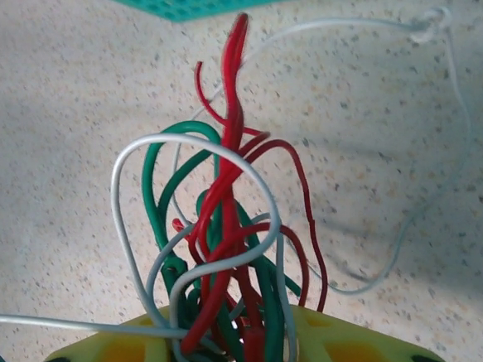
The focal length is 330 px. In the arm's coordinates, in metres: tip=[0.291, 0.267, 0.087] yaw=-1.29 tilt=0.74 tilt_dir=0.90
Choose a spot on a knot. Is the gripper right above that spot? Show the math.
Knot: at (435, 21)
Spot straight below the gripper: (239, 322)
Offset right in the picture ≈ 0.062 m
Offset up in the picture ≈ 0.123 m
Picture right, in the arm's axes = (cos(yaw), sin(yaw)) = (cos(-1.29), sin(-1.29)) = (0.277, -0.961)
Picture up, in the arm's axes = (-sin(yaw), cos(yaw)) = (0.961, 0.277)
Move = offset right * picture right + offset up * picture up = 0.062 * (0.277, -0.961) + 0.123 * (0.961, 0.277) = (0.135, -0.026) m
Target = tip + move = (0.291, 0.267) + (0.135, -0.026) = (0.426, 0.241) m
Distance to move = sqrt(0.135^2 + (-0.026)^2) = 0.137 m
Lined up (within 0.02 m)? 0.137 >= 0.02, so no
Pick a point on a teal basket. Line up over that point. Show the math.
Teal basket: at (188, 12)
Spot straight below the gripper: (239, 322)
Offset right in the picture ≈ -0.067 m
Offset up in the picture ≈ 0.166 m
Picture right, in the arm's axes = (cos(yaw), sin(yaw)) = (cos(-1.29), sin(-1.29)) = (0.277, -0.961)
Picture up, in the arm's axes = (-sin(yaw), cos(yaw)) = (0.961, 0.277)
Move = offset right * picture right + offset up * picture up = -0.067 * (0.277, -0.961) + 0.166 * (0.961, 0.277) = (0.141, 0.110) m
Target = tip + move = (0.291, 0.267) + (0.141, 0.110) = (0.432, 0.377) m
Distance to move = sqrt(0.141^2 + 0.110^2) = 0.179 m
Lined up to begin with (within 0.02 m)? 0.179 >= 0.02, so no
